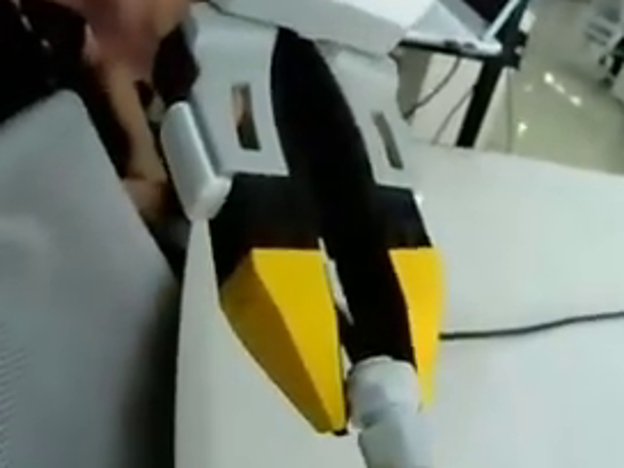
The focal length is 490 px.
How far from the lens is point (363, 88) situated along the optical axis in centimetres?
16.6

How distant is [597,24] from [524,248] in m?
4.657

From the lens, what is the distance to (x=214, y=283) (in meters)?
0.381

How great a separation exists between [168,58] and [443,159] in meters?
0.494

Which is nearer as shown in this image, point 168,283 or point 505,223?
point 168,283

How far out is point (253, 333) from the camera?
0.122 metres

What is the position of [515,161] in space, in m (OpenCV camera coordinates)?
(0.276, -0.103, 0.622)

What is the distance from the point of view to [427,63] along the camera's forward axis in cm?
200.3

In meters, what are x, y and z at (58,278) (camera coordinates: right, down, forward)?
(-0.160, 0.025, 0.273)

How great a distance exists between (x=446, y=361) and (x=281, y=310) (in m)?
0.273

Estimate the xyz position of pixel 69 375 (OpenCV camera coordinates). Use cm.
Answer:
(-15.1, 8.2, 26.2)

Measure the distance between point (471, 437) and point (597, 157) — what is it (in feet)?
9.581

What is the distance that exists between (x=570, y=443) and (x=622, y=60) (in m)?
4.445

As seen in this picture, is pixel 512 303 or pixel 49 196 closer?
pixel 49 196

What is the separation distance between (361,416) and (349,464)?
0.640 feet

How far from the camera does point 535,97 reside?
10.404ft

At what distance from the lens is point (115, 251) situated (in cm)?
33.4

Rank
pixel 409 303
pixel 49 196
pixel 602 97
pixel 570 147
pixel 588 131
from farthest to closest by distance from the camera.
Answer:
pixel 602 97, pixel 588 131, pixel 570 147, pixel 49 196, pixel 409 303

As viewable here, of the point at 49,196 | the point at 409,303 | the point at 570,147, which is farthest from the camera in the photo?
the point at 570,147

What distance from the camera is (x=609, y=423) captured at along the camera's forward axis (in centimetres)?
31.7

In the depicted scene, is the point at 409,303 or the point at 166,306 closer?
the point at 409,303

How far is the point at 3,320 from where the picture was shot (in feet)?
0.748

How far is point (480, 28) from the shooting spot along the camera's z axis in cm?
53.5
